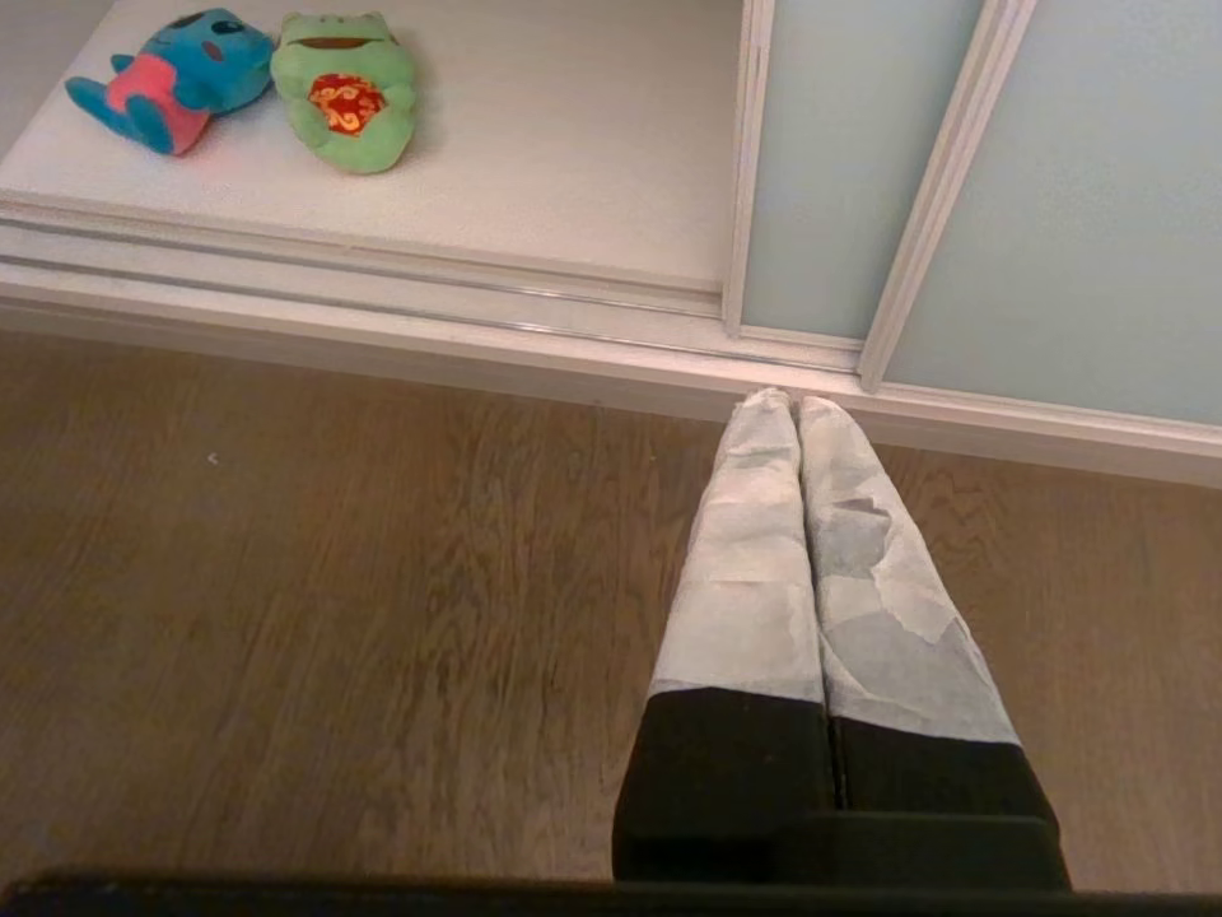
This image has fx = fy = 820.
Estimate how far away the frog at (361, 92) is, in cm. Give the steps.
Physical size ~ 13.2 cm
Endpoints: (279, 94), (415, 92)
Size in the image = sqrt((415 - 279)**2 + (94 - 92)**2) = 136 px
Depth = focal length * physical size / size in the image = 820 * 13.2 / 136 = 79.6 cm
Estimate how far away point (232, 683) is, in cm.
70.5
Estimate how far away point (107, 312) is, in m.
0.802
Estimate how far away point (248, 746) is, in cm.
68.3
